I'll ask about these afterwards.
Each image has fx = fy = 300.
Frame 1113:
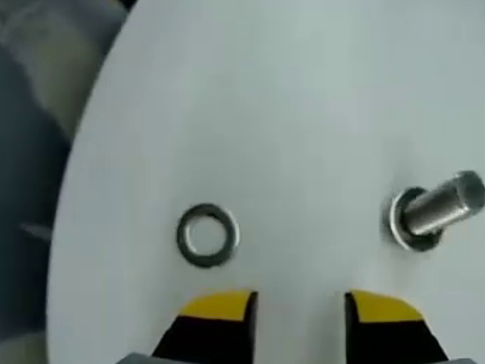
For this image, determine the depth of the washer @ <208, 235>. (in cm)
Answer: It's 16.0 cm away.
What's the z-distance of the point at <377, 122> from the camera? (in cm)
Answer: 17.2 cm, roughly.
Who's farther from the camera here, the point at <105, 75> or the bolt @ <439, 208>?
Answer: The more distant is the point at <105, 75>.
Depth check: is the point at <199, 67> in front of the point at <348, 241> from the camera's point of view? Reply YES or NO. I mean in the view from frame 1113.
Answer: NO
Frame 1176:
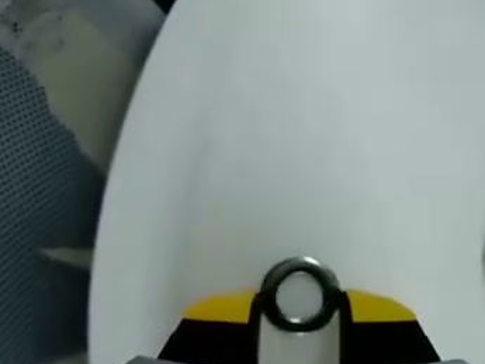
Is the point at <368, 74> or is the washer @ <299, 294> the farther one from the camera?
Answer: The point at <368, 74> is the more distant one.
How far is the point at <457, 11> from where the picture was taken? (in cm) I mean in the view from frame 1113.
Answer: Roughly 20.4 cm from the viewpoint.
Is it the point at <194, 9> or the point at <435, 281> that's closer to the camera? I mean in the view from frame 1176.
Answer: The closer one is the point at <435, 281>.
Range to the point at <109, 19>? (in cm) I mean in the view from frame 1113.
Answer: It's 22.4 cm away.
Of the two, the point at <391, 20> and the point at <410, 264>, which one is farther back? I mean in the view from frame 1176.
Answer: My answer is the point at <391, 20>.
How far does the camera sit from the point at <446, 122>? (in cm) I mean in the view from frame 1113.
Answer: Somewhere near 16.7 cm.
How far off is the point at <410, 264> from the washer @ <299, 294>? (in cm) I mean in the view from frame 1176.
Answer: About 5.3 cm.
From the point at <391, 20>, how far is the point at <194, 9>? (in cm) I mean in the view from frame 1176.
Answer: Straight line: 14.6 cm.
